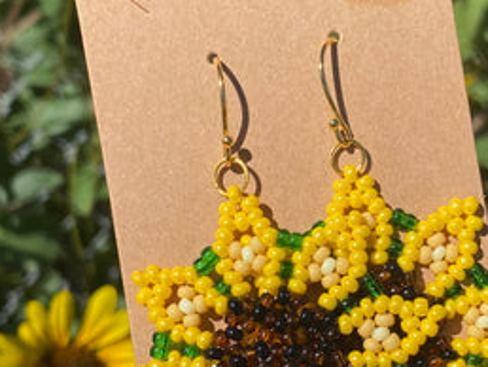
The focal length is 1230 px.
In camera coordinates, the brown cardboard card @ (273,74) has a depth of 19.0 cm.
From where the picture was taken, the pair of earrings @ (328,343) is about 18.9 cm away.
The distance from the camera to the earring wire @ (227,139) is 18.8 cm.
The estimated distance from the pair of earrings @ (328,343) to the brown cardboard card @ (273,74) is 4.2 cm.
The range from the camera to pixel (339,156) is 19.2 cm.
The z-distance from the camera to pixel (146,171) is 18.9 cm.
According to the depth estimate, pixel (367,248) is 18.8 cm from the camera.
